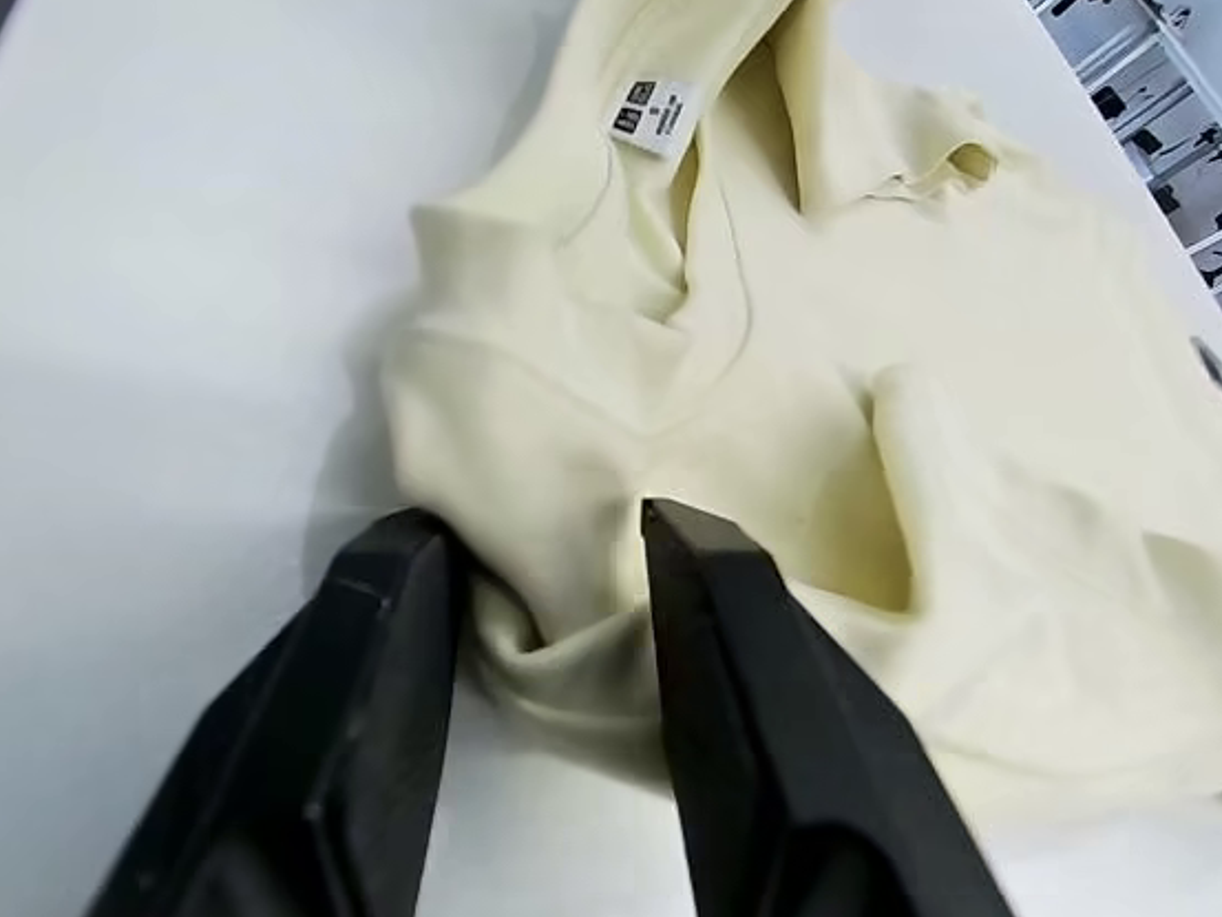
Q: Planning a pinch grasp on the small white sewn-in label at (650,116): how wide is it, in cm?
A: 1.8 cm
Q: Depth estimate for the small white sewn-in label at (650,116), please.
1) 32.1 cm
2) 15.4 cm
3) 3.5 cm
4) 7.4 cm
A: 2) 15.4 cm
